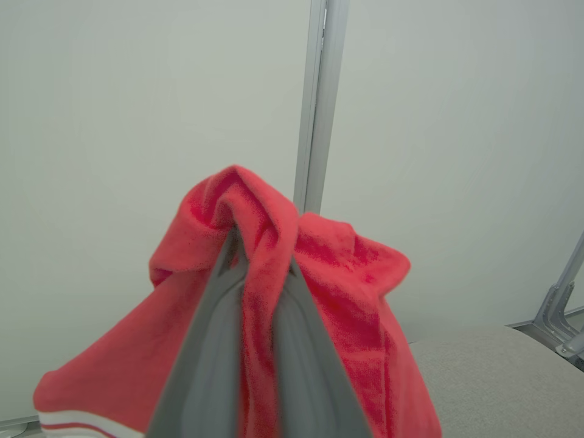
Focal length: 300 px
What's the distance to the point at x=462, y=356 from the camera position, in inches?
23.8
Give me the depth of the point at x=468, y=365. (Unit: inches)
23.0
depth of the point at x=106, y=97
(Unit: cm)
38.2
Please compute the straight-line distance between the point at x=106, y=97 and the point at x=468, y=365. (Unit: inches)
30.0
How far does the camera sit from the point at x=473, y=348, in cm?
63.1
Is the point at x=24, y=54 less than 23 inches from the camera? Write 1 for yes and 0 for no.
1
